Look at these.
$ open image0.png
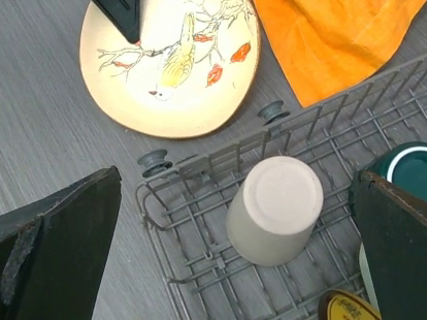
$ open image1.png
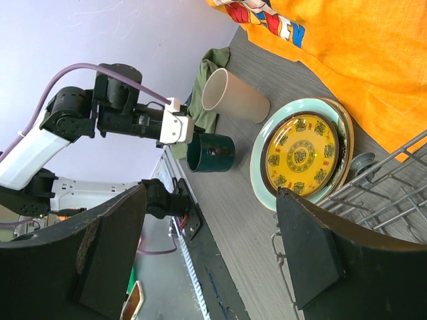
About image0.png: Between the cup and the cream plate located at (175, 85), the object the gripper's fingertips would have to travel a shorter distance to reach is the cup.
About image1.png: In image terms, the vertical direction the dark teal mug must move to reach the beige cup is up.
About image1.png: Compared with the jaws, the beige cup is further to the right in the image.
